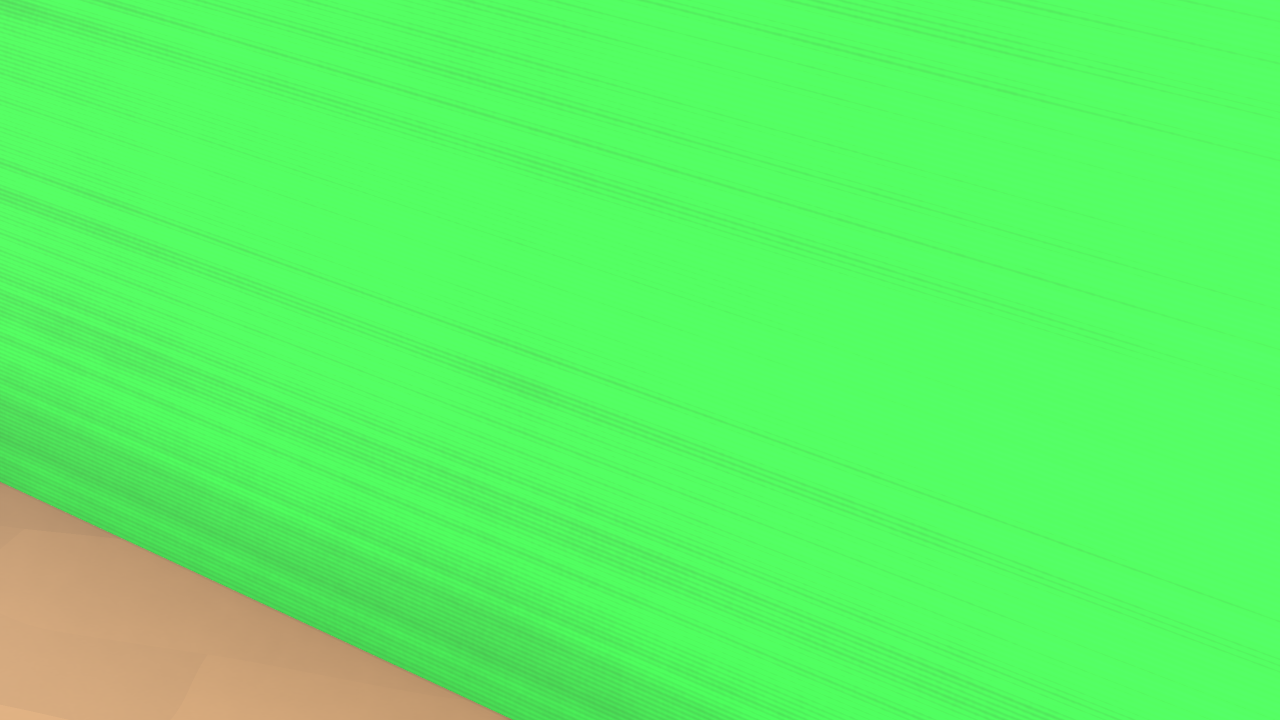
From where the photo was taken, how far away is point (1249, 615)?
0.325 m

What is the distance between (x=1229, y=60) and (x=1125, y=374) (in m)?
0.036

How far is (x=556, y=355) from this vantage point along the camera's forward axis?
38.8 cm

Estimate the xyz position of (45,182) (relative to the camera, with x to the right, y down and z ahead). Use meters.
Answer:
(-0.083, -0.025, 0.453)

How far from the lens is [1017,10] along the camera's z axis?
1.073 ft

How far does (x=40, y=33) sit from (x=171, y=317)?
0.044 m

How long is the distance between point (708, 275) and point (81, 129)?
117mm

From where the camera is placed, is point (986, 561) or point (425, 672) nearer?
point (986, 561)

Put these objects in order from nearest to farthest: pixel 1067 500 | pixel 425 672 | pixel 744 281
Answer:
pixel 1067 500
pixel 744 281
pixel 425 672

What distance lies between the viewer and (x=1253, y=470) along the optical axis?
1.051 feet

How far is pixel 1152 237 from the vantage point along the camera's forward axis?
32.2cm

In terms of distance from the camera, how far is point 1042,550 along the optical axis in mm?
342

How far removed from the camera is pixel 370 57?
39.8 cm

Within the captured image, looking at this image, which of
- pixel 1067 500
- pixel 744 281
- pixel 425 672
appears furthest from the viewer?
pixel 425 672

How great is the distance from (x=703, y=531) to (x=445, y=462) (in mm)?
44

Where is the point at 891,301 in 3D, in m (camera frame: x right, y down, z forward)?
(0.027, -0.006, 0.348)

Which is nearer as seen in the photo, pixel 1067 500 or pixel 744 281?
pixel 1067 500

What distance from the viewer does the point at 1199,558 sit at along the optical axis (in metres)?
0.328

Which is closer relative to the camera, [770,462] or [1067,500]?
[1067,500]

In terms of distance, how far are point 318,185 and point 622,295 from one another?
0.176ft

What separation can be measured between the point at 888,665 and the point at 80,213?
0.147 metres

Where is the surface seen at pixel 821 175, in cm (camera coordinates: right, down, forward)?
(2.0, -2.0, 35.1)

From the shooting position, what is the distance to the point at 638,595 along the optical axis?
0.388 m
